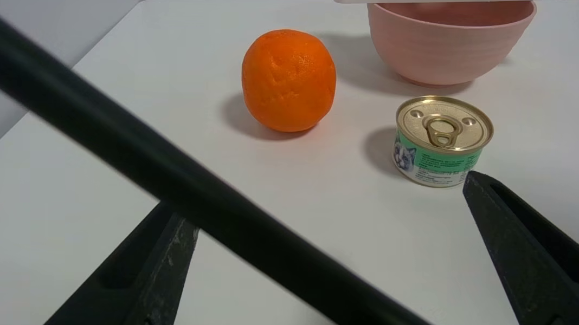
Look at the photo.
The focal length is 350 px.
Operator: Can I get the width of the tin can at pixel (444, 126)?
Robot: 2.2 in
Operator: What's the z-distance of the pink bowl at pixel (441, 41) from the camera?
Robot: 10.9 in
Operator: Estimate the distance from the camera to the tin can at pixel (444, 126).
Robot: 9.5 in
